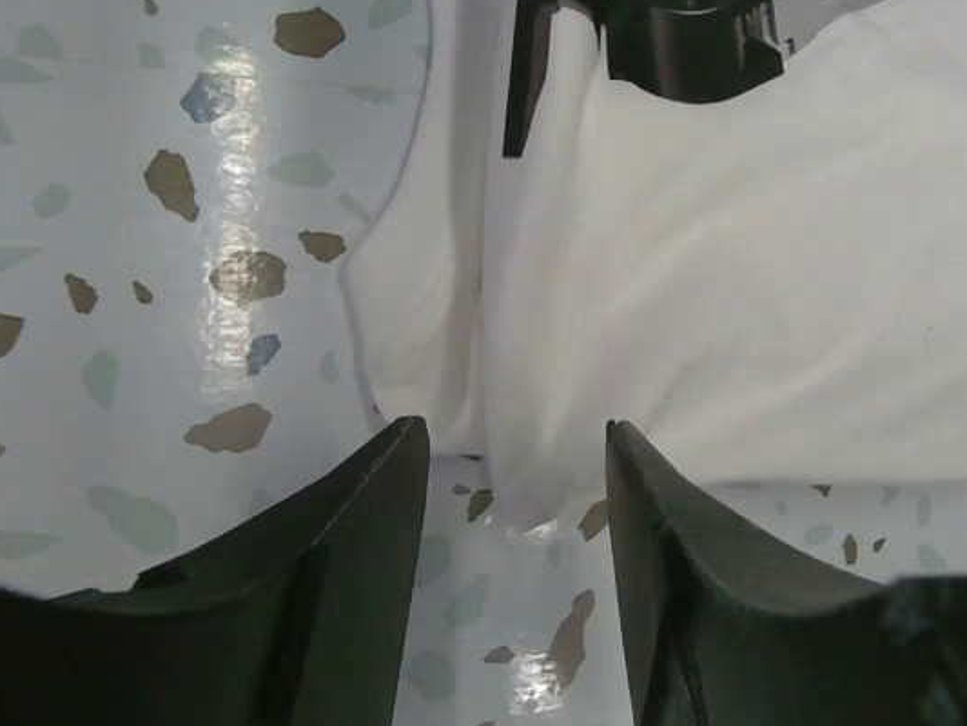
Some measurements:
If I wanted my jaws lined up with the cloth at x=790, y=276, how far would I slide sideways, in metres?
It's 0.075 metres to the right.
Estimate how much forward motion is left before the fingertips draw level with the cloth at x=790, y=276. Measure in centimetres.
Looks like 5.9 centimetres.
